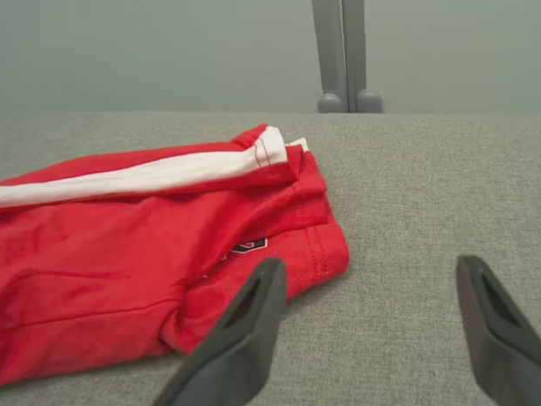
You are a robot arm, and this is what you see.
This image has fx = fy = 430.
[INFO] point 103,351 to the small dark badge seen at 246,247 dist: 8cm
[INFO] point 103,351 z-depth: 19cm
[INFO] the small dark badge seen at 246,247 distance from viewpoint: 23cm
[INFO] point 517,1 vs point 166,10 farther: point 166,10
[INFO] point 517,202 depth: 23cm
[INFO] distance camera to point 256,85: 70cm
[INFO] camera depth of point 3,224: 25cm
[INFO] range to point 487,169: 26cm
